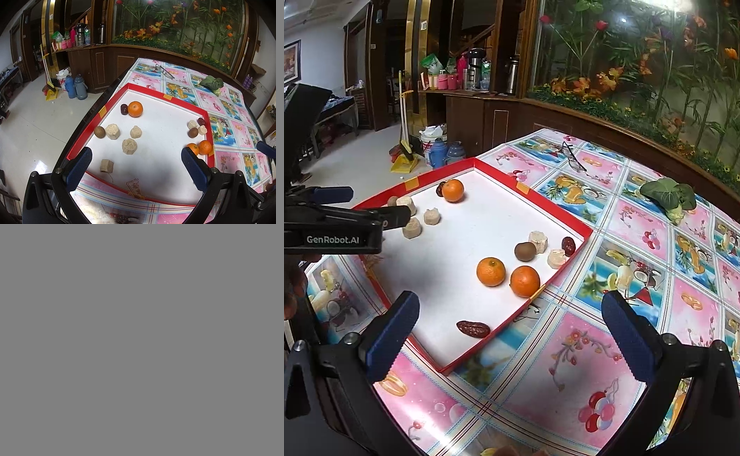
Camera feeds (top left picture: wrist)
Side to side, the width of the brown round fruit at (99, 132) is about 2.3 centimeters.
The picture puts the red-rimmed white tray at (209, 138) at a depth of 20.6 centimeters.
From the viewpoint of this photo, the brown round fruit at (99, 132) is 18.2 centimeters away.
